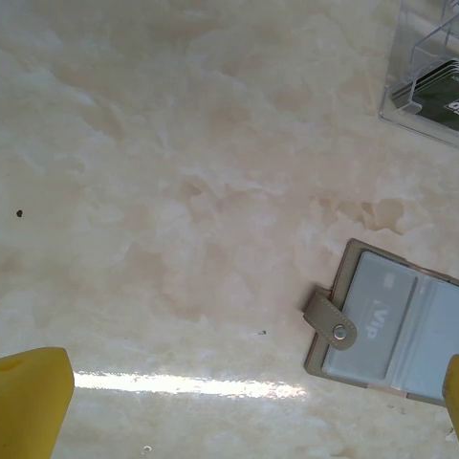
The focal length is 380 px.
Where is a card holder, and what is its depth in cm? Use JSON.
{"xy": [400, 324], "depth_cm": 29.3}
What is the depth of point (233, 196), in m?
0.248
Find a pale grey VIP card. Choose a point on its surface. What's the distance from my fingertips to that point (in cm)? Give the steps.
Where the fingertips would meet: pixel (258, 370), depth ≈ 9.4 cm
Pale grey VIP card: pixel (377, 311), depth ≈ 28.5 cm
Ahead = object depth - fingertip depth = 28.5 - 9.4 = 19.1 cm
Right of the fingertips ≈ 9.2 cm
Down from the fingertips ≈ 2.5 cm
Straight-line distance = √(ahead² + right² + down²) = √(19.1² + 9.2² + 2.5²) = 21.3 cm
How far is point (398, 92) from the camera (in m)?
0.274
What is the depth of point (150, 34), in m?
0.222
